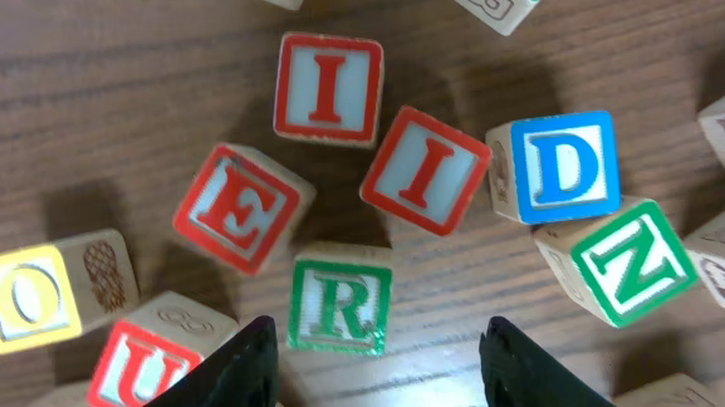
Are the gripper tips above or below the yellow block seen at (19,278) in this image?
below
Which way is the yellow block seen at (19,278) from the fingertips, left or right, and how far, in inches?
left 4.2
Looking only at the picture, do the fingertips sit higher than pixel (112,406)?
yes
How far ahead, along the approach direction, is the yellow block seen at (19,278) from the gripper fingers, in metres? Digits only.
0.028
